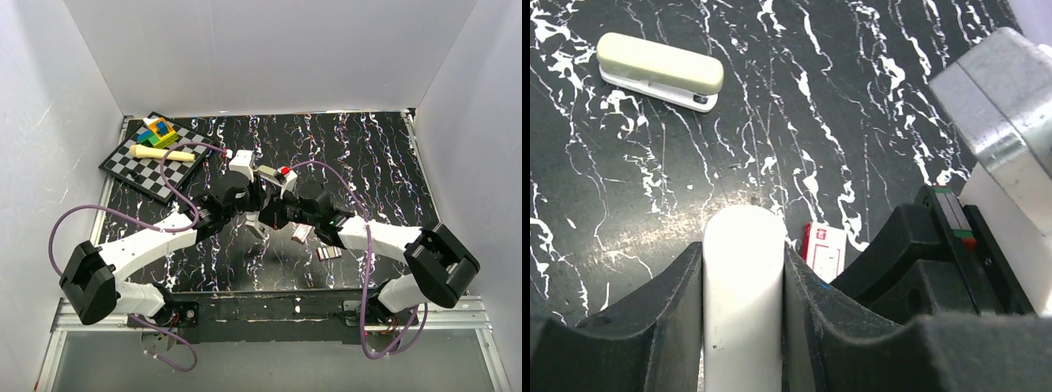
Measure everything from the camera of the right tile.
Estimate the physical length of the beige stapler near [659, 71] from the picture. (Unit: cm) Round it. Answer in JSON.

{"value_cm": 10}

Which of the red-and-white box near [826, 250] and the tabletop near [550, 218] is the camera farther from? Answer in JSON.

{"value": "red-and-white box"}

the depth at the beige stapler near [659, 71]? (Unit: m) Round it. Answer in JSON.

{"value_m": 0.30}

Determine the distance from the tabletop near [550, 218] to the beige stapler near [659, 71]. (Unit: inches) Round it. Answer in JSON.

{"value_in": 6}

